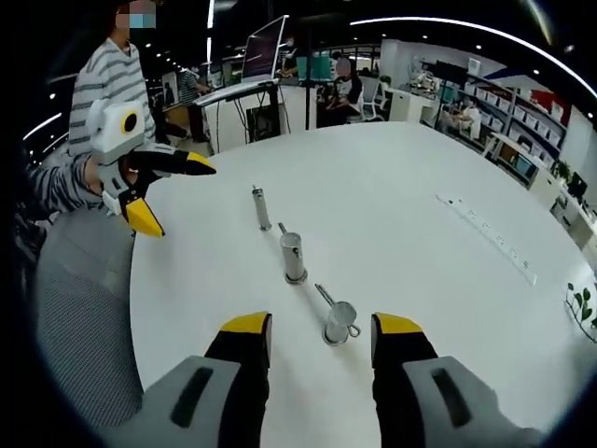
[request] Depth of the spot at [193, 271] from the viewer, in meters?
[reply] Approximately 0.227 meters.
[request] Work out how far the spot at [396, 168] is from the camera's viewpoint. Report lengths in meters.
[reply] Approximately 0.420 meters.
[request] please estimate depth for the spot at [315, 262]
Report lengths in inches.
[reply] Approximately 9.5 inches.
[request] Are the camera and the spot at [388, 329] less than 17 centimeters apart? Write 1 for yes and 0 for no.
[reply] 1
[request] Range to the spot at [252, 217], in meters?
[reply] Approximately 0.300 meters.
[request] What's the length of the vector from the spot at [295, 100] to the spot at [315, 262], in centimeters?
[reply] Approximately 200.8 centimeters.
